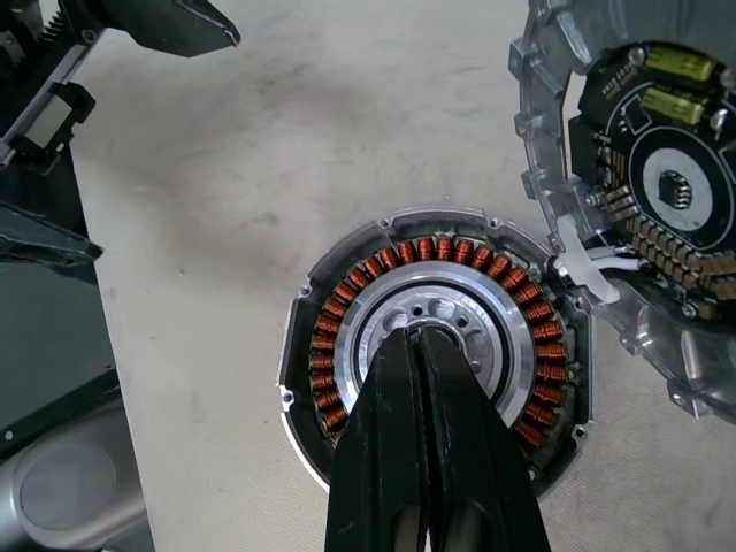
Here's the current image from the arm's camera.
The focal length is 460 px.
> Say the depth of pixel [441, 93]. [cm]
19.0 cm
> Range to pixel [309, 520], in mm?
146 mm
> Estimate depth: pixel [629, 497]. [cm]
12.7 cm
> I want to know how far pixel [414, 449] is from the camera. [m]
0.064 m
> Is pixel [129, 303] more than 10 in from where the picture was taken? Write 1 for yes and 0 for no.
0
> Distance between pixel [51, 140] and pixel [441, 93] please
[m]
0.159 m
